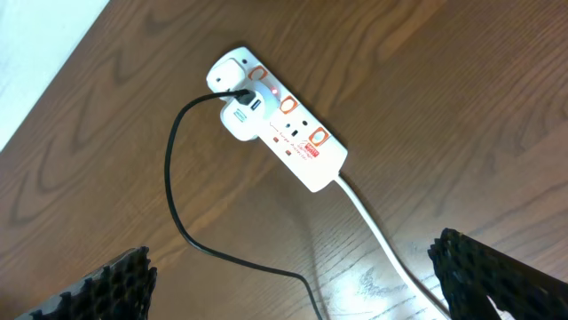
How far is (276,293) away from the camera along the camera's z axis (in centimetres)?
39.6

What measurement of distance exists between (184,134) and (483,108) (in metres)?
0.378

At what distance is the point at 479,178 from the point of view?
1.071ft

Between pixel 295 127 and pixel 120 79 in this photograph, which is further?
pixel 120 79

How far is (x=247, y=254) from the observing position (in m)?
0.403

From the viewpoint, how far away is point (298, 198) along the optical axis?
1.243 feet

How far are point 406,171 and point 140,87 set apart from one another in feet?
1.266

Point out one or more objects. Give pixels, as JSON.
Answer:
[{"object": "stiffer white cord", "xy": [375, 228]}]

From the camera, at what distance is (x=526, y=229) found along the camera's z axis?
1.046 ft

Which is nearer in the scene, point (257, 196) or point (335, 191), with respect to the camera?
point (335, 191)

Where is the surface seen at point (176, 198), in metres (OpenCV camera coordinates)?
(-0.155, 0.059, 0.423)

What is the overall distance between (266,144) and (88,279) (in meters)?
0.316

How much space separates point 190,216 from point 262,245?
0.376ft

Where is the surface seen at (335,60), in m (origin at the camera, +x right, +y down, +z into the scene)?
(0.067, -0.122, 0.355)

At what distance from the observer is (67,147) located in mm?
465

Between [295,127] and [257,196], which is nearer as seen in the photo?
[295,127]

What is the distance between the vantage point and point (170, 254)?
0.432 m

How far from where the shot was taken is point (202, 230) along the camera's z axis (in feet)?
1.365
